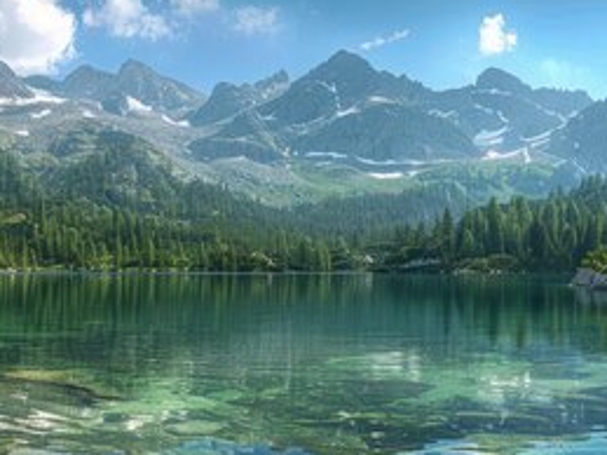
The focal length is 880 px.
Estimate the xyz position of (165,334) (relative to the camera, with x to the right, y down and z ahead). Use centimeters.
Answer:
(-983, 759, 6197)

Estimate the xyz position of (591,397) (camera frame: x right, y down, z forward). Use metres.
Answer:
(10.86, 6.56, 35.88)

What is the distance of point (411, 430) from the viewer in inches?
1087

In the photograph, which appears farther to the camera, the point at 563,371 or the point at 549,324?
the point at 549,324

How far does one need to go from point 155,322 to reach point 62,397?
4163 cm

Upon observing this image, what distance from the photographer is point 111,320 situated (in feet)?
245

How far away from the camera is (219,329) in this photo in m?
67.7

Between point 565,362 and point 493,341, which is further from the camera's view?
point 493,341

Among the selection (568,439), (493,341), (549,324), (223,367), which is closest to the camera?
(568,439)

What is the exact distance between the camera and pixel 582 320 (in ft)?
270

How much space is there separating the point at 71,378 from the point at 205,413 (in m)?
9.99

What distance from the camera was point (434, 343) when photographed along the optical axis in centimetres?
5902

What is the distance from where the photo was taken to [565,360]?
49954mm

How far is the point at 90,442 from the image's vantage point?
2375 centimetres

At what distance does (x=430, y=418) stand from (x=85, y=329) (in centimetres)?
4009

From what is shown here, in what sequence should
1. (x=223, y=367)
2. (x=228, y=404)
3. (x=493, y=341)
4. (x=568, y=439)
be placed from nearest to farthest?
(x=568, y=439), (x=228, y=404), (x=223, y=367), (x=493, y=341)

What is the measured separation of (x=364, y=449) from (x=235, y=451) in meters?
3.53

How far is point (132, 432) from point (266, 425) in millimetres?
4445

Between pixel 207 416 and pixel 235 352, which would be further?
pixel 235 352

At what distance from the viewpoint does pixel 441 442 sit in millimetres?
25868

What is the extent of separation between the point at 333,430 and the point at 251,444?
351 cm

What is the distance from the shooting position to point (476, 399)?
34.7m

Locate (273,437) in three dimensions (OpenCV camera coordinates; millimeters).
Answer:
(-913, 6128, 25776)
